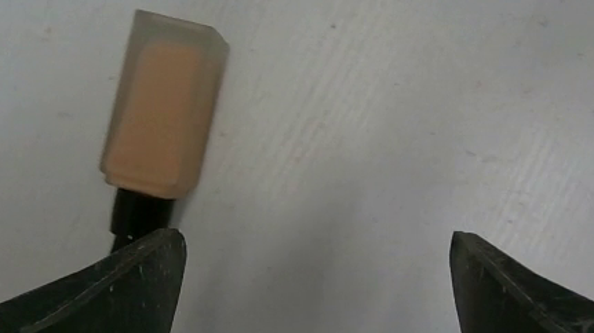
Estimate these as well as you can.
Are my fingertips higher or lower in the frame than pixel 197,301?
higher
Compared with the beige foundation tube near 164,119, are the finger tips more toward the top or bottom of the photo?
bottom
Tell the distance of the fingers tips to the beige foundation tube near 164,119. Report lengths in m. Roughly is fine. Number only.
0.09
